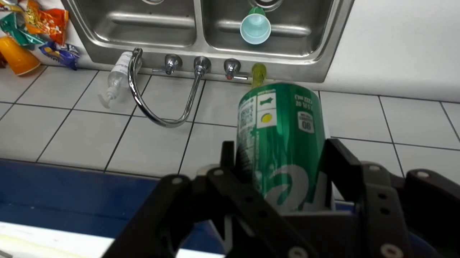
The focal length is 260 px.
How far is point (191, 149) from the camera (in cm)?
76.4
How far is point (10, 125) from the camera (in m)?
0.813
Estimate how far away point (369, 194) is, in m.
0.095
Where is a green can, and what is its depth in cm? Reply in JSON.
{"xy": [284, 143], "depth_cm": 14.0}
